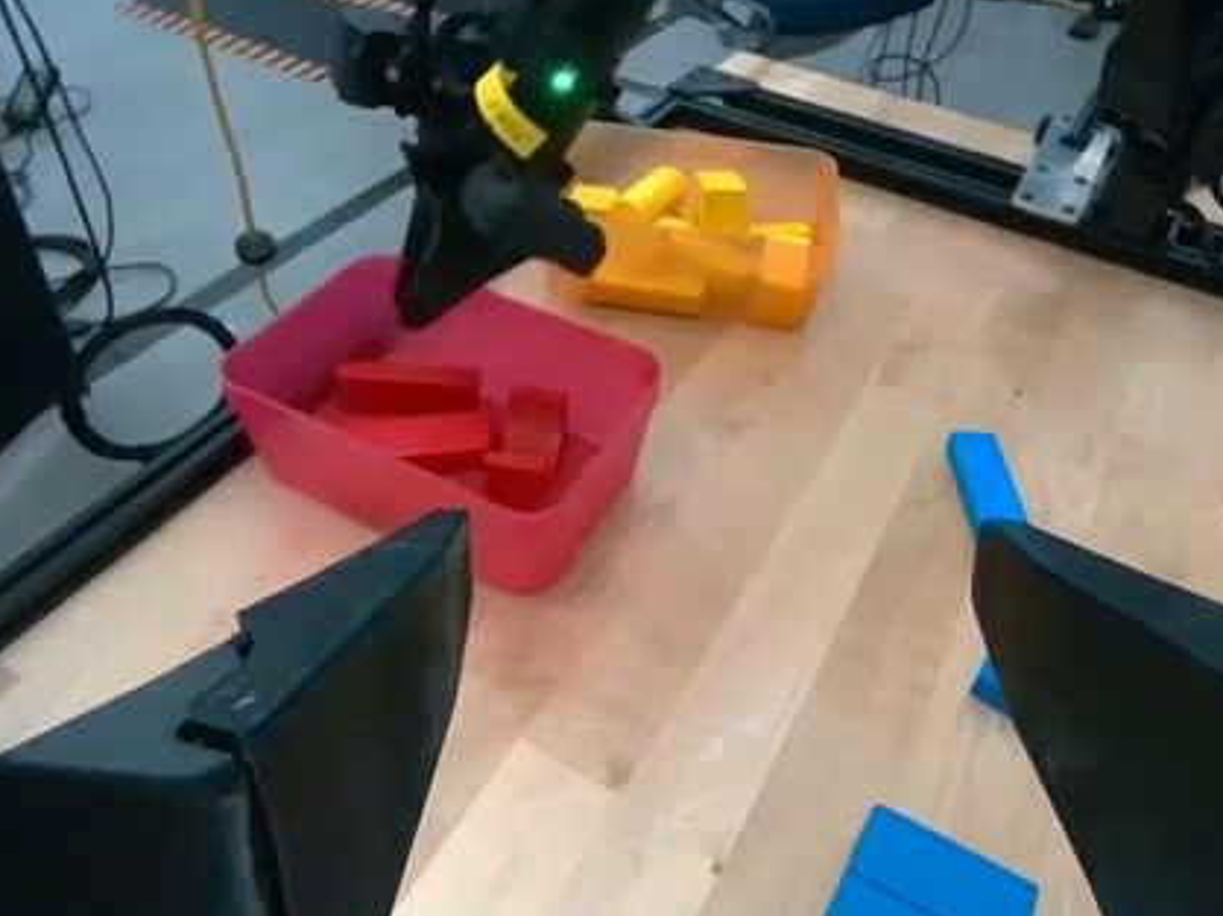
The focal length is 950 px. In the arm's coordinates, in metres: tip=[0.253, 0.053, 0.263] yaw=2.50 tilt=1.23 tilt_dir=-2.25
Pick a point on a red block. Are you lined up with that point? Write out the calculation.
Red block: pixel (437, 440)
Where the gripper would land if it went straight down: below the image
Offset right in the image: about -0.089 m
Offset up in the image: about 0.290 m
Image right, in the arm's axes = (cos(yaw), sin(yaw)) = (cos(2.50), sin(2.50)) = (-0.801, 0.598)
Image up, in the arm's axes = (-sin(yaw), cos(yaw)) = (-0.598, -0.801)
Move = offset right * image right + offset up * image up = -0.089 * (-0.801, 0.598) + 0.290 * (-0.598, -0.801) = (-0.102, -0.286) m
New position = tip + move = (0.253, 0.053) + (-0.102, -0.286) = (0.151, -0.233) m
Length of the move = sqrt((-0.102)^2 + (-0.286)^2) = 0.304 m
Lined up (within 0.02 m)? 0.304 >= 0.02, so no
